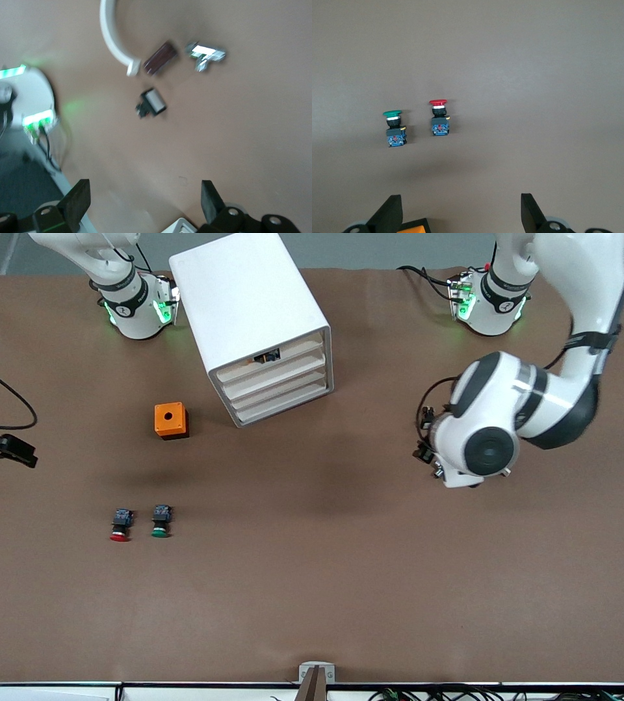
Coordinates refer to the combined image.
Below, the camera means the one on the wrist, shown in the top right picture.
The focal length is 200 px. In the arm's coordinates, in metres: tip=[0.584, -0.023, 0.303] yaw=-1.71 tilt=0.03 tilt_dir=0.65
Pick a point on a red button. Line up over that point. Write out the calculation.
Red button: at (439, 119)
Going straight down, the gripper lands at: (471, 137)
Offset right in the picture: about -0.067 m
Offset up in the picture: about 0.045 m
Picture right, in the arm's axes = (cos(yaw), sin(yaw)) = (cos(-1.71), sin(-1.71)) = (-0.139, -0.990)
Picture up, in the arm's axes = (-sin(yaw), cos(yaw)) = (0.990, -0.139)
Move = offset right * picture right + offset up * picture up = -0.067 * (-0.139, -0.990) + 0.045 * (0.990, -0.139) = (0.054, 0.060) m
Target = tip + move = (0.584, -0.023) + (0.054, 0.060) = (0.638, 0.037) m
Distance to move = sqrt(0.054^2 + 0.060^2) = 0.081 m
Lined up already (within 0.02 m)? 0.081 >= 0.02, so no
